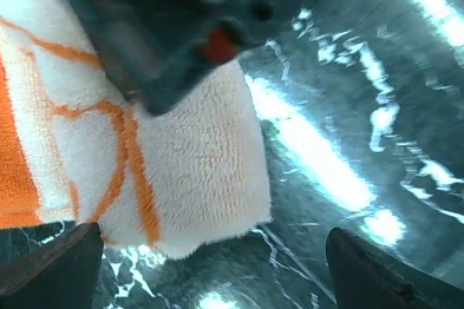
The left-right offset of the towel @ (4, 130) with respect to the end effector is 8.8 cm left.
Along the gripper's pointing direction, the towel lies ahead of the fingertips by 5.7 cm.
